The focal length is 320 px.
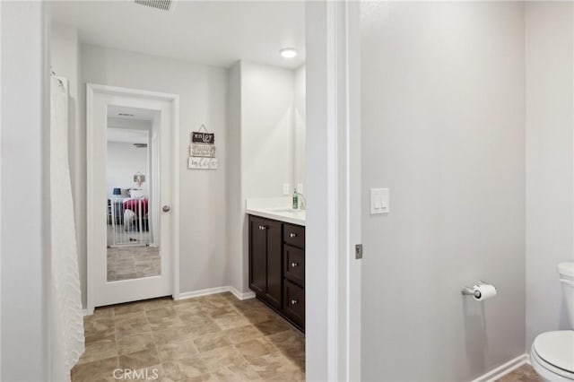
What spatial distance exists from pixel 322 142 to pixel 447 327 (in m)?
1.15

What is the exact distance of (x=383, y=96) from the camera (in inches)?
54.7

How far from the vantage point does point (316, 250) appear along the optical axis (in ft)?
4.23

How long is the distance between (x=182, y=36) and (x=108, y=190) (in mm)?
1606

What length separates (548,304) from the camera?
74.7 inches

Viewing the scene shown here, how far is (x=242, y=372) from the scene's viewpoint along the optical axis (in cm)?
204

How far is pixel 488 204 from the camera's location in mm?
1786

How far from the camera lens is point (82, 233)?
2.96 metres

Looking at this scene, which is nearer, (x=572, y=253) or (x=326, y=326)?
(x=326, y=326)

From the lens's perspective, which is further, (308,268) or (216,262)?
(216,262)

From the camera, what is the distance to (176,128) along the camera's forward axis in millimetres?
3338

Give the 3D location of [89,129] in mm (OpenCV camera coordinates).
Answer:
(-1822, -566, 2975)

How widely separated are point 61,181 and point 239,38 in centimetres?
191

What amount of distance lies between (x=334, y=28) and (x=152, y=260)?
2999 millimetres

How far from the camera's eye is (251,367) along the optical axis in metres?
2.10

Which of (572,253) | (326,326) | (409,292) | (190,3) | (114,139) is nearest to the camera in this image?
(326,326)

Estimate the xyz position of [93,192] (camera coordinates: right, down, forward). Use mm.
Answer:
(-1824, 13, 3047)

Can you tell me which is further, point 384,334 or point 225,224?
point 225,224

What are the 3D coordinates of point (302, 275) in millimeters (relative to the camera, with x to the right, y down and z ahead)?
(117, 632, 2406)

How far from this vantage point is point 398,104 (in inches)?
56.6

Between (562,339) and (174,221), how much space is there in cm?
311

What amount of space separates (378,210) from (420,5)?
3.24ft

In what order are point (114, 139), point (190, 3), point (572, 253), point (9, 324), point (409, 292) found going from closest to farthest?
point (9, 324) < point (409, 292) < point (572, 253) < point (190, 3) < point (114, 139)
